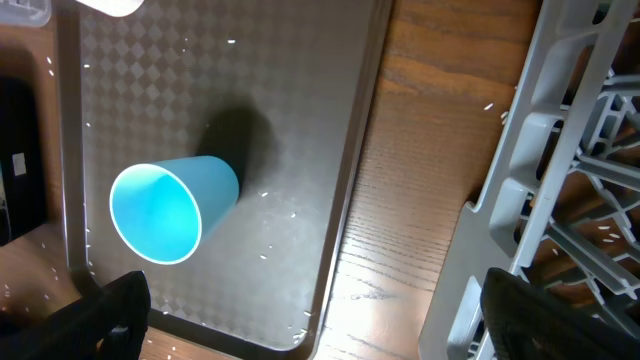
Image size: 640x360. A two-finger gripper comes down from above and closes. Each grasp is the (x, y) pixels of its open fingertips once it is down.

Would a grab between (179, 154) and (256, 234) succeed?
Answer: No

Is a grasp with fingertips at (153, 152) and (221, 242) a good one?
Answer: Yes

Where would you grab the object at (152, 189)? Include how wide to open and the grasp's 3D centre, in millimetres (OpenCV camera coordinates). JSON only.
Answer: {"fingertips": [[149, 154], [203, 252]], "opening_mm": 90, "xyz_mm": [-113, 21, 262]}

